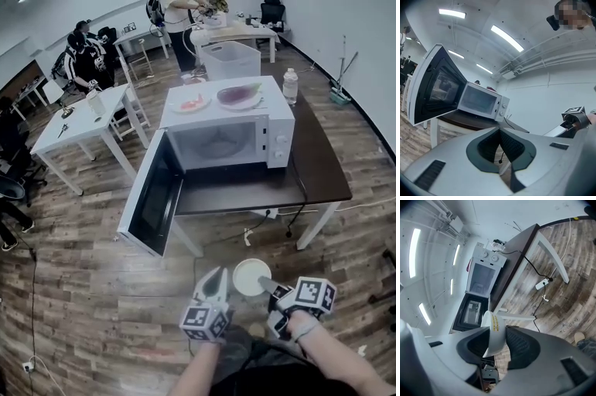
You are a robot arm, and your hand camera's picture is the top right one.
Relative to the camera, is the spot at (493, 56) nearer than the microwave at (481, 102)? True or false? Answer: False.
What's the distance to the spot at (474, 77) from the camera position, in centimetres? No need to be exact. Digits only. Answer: 400
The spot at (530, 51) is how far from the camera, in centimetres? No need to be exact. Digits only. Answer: 190
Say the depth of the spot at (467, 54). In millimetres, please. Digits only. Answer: 3094
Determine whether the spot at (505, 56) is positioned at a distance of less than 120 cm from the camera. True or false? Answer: False.
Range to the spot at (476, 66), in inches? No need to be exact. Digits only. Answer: 153
